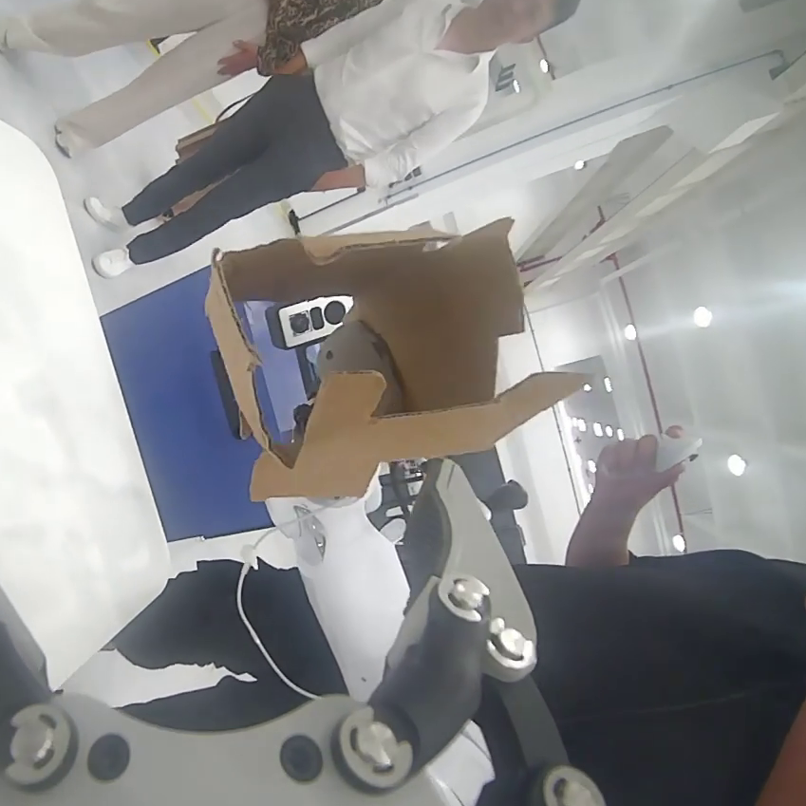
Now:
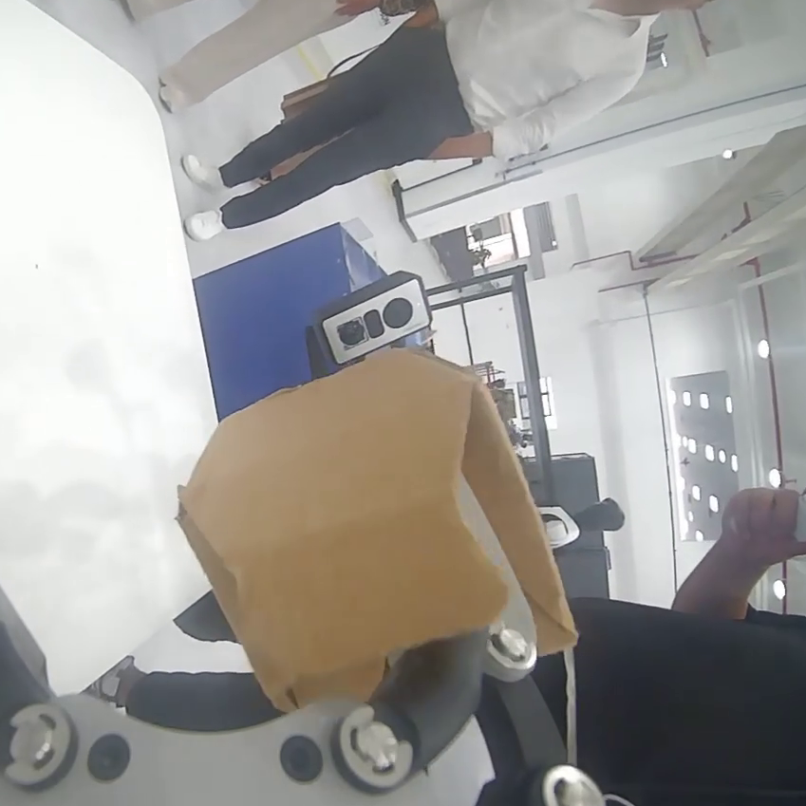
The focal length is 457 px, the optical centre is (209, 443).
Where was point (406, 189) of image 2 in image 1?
[302, 218]
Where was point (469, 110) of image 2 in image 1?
[341, 146]
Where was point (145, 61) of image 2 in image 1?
[39, 111]
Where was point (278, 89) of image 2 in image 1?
[174, 135]
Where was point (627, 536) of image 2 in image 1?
[538, 513]
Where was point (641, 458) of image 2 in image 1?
[539, 440]
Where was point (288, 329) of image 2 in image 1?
[196, 354]
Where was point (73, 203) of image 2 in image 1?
out of view
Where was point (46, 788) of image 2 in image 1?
on the gripper
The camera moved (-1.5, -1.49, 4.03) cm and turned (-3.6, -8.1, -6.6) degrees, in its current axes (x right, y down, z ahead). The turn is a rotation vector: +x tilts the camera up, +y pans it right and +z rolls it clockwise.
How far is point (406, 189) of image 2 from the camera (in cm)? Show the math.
Match in image 1: (302, 218)
Lens distortion: small
Corrected for the turn = (302, 218) rotated by (3.6, 8.1, 6.6) degrees = (406, 187)
Parallax in y = 187 - 189 = -2 px, too small to triangulate
Depth by eye ≈ 500.6 cm
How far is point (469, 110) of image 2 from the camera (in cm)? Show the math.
Match in image 1: (341, 146)
Lens distortion: too large to triangulate
Depth by eye ≈ 134.8 cm
